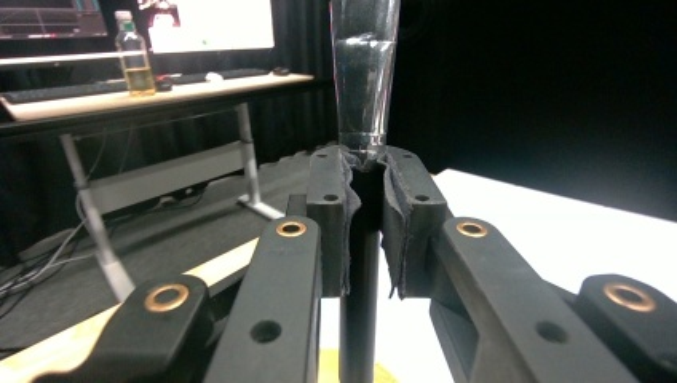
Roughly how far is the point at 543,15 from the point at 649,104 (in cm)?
25.6

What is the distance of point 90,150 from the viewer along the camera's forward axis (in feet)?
4.748

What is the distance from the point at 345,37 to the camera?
0.286ft

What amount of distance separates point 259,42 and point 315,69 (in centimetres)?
83.4

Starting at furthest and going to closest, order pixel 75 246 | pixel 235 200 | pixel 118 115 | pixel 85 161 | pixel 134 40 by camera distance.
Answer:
pixel 235 200, pixel 75 246, pixel 85 161, pixel 134 40, pixel 118 115

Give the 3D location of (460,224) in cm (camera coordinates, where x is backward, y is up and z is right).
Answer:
(-7.7, -0.7, 2.7)

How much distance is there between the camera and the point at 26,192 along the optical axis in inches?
56.68

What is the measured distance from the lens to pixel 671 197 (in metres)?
0.587

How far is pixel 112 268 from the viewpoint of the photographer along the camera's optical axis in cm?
149.6

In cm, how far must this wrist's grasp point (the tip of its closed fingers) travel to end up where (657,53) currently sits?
71.6

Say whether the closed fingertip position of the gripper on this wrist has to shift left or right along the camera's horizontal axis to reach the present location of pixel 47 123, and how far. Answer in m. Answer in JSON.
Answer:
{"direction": "left", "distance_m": 0.697}

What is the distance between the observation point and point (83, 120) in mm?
866

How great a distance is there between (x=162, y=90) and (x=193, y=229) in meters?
0.849

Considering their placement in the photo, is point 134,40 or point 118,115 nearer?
point 118,115

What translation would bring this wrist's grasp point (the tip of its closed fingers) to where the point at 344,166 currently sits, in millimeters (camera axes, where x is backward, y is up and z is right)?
(19, 9, -8)

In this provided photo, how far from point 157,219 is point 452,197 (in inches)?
71.39

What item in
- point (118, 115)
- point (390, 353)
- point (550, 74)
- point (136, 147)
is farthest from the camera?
point (136, 147)

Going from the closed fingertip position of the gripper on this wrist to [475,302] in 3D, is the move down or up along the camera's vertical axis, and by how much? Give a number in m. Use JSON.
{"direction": "down", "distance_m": 0.018}

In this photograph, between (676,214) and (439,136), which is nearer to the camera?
(676,214)

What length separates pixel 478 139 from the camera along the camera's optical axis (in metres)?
0.900

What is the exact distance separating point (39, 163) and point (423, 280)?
1.864 m

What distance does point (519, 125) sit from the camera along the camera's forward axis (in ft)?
2.595

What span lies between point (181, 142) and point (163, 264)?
58.6 cm

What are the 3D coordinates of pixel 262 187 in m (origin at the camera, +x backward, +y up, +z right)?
(-2.261, 0.028, -0.495)

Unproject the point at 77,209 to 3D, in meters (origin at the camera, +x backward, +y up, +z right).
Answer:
(-1.457, -0.077, -1.108)

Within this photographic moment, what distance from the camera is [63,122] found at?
83.5 centimetres

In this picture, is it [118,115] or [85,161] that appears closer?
[118,115]
